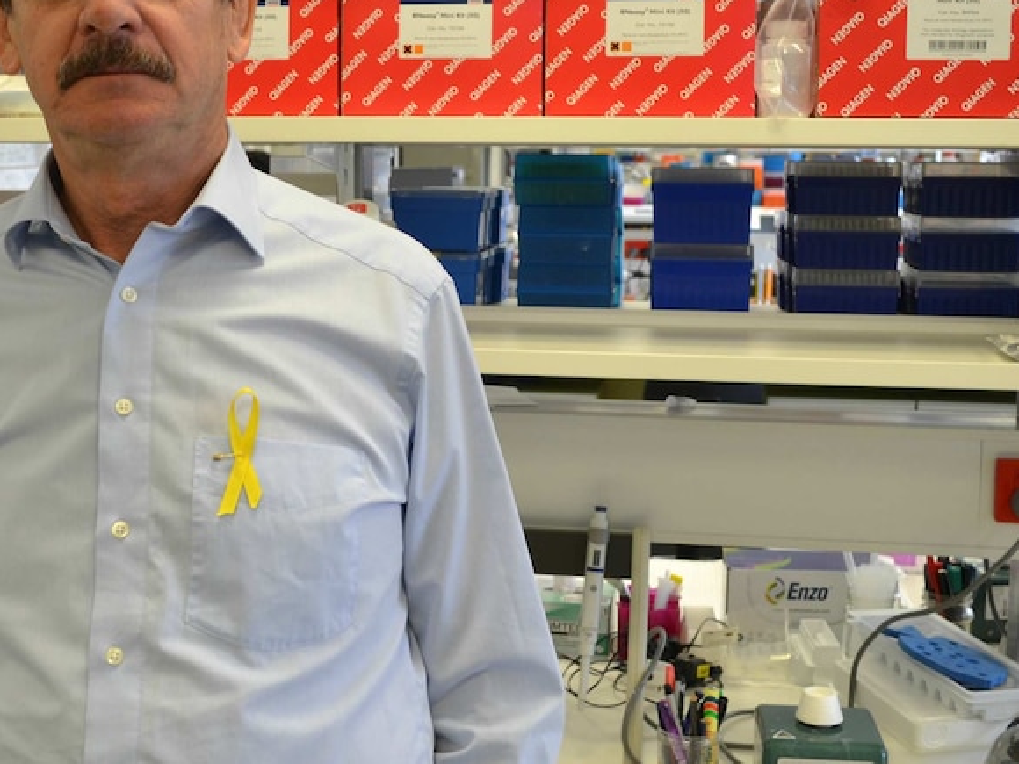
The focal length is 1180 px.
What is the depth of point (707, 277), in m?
1.779
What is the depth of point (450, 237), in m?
1.810
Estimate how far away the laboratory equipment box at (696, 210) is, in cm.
174.9
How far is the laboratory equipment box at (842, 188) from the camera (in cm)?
174.4
